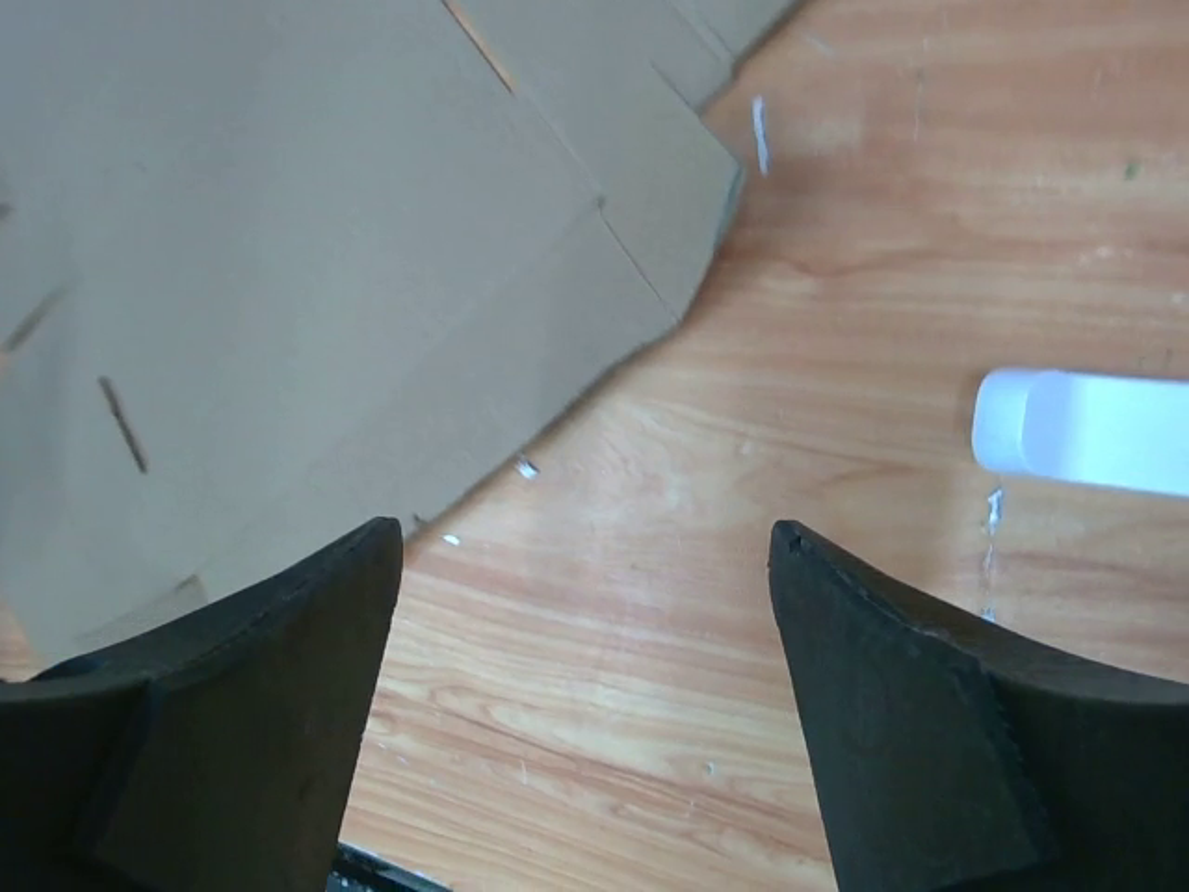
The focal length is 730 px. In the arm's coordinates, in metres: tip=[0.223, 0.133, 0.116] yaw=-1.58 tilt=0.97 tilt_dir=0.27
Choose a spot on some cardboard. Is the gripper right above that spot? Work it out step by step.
Cardboard: at (348, 240)
Spot straight below the gripper: (689, 513)
Error right in the image: about -0.151 m
Error up in the image: about 0.115 m
Image right, in the arm's axes = (cos(yaw), sin(yaw)) = (cos(-1.58), sin(-1.58)) = (-0.009, -1.000)
Image up, in the arm's axes = (-sin(yaw), cos(yaw)) = (1.000, -0.009)
Move = error right * image right + error up * image up = -0.151 * (-0.009, -1.000) + 0.115 * (1.000, -0.009) = (0.116, 0.150) m
Goal = tip + move = (0.223, 0.133) + (0.116, 0.150) = (0.339, 0.283) m
Distance to move = sqrt(0.116^2 + 0.150^2) = 0.190 m
Lined up (within 0.02 m)? 0.190 >= 0.02, so no
